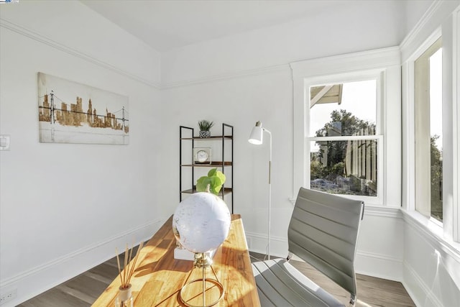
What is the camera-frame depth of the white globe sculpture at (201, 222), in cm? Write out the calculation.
Edge pixels: (201, 191), (201, 253)
True size parallel to the image plane ≈ 20.2 cm
Size in the image = 253 - 191 = 62 px
Focal length ≈ 220 px
Depth = focal length · true size / size in the image = 220 · 20.2 / 62 = 71.7 cm
